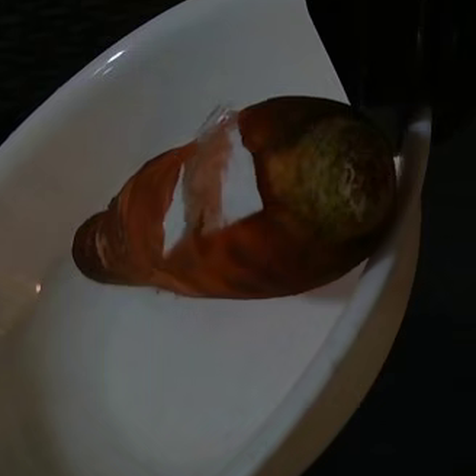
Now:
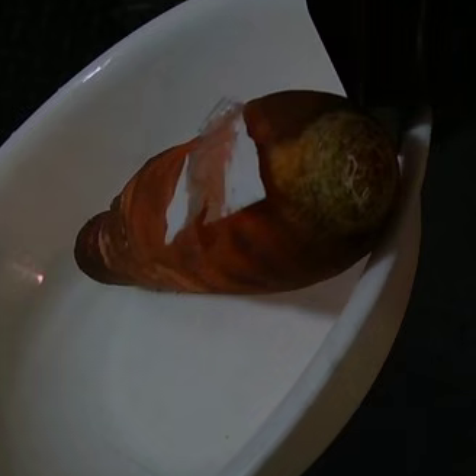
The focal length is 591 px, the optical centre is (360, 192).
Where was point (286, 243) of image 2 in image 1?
on the gripper
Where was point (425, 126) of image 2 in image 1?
on the gripper
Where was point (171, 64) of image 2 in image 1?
moved
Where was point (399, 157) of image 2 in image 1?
on the gripper
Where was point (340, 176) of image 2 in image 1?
moved
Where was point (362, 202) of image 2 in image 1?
moved
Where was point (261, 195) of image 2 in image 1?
moved
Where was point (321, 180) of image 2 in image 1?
moved
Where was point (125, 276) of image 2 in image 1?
on the gripper
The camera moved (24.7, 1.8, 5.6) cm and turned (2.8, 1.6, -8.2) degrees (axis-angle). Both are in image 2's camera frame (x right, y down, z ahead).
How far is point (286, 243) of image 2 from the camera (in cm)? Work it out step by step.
In image 1: it moves with the camera, so can't triangulate
Depth by eye ≈ 9.5 cm
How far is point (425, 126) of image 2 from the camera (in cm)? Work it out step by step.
In image 1: it moves with the camera, so can't triangulate
Depth by eye ≈ 9.5 cm
